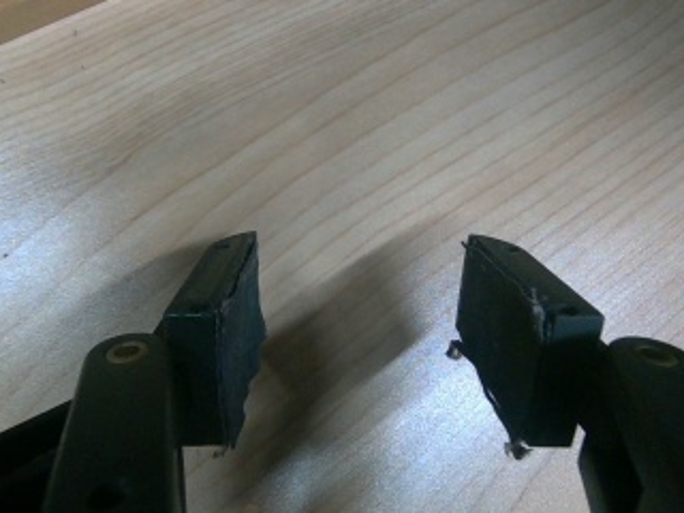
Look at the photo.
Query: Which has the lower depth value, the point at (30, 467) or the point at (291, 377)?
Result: the point at (30, 467)
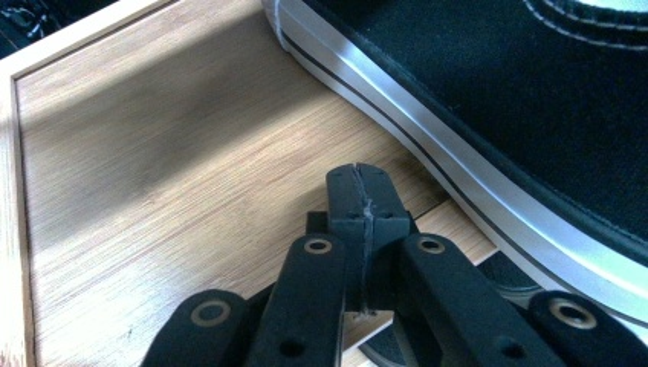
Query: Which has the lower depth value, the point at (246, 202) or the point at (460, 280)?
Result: the point at (460, 280)
